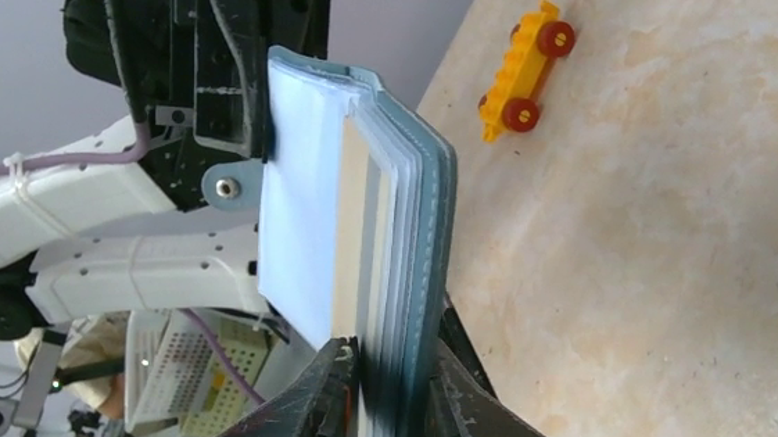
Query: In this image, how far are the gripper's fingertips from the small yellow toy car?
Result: 15.6 inches.
